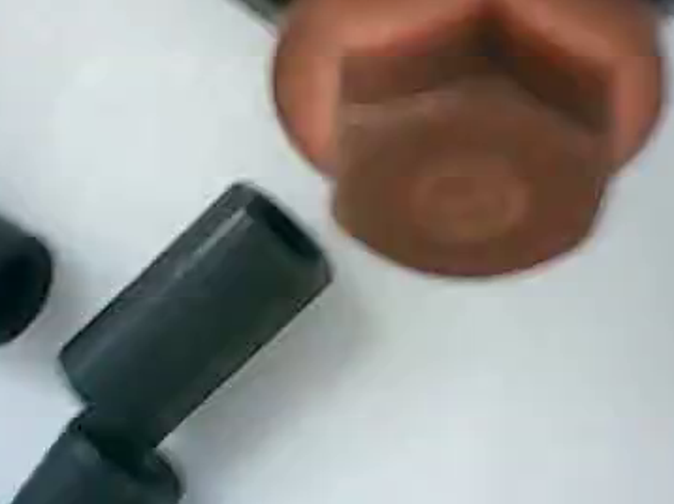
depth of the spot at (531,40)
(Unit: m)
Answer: 0.067 metres
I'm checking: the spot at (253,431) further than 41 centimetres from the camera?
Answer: no
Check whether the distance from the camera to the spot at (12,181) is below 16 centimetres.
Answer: no
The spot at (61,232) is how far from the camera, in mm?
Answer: 211 millimetres
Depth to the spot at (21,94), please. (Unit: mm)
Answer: 206 millimetres
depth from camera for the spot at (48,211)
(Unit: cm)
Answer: 21.0 centimetres
